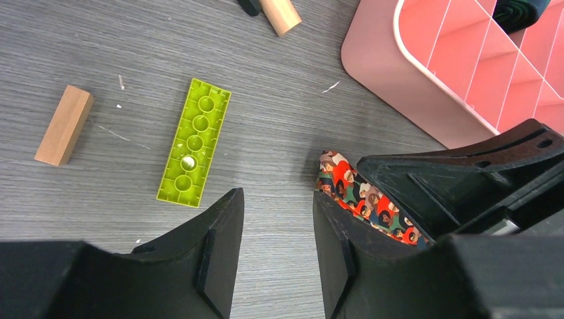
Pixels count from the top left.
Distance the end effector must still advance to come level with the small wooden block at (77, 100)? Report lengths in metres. 0.062m
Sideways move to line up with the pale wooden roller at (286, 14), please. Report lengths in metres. 0.008m to the right
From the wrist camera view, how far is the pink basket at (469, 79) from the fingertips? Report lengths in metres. 0.247m
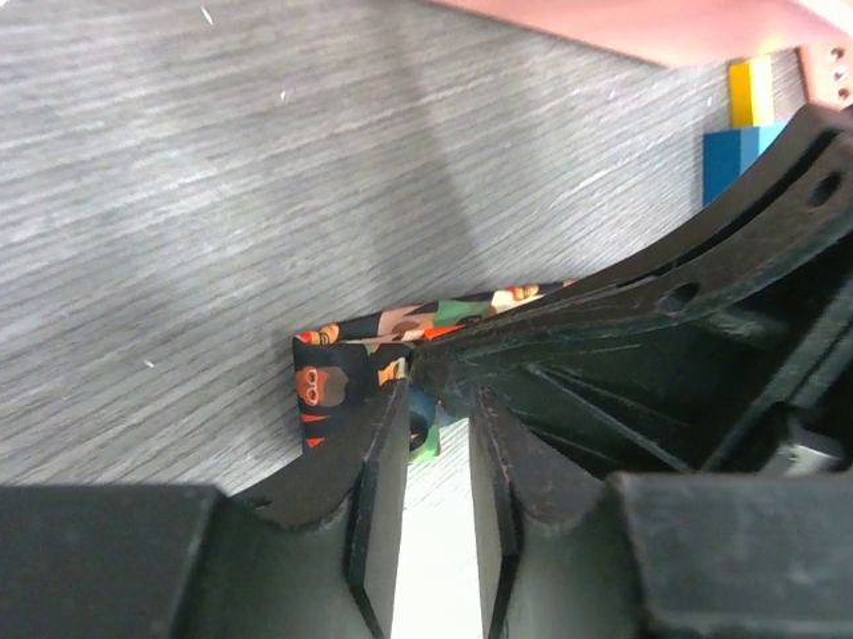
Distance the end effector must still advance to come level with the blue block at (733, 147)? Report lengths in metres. 0.179m
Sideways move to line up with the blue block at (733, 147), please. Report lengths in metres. 0.154m to the right
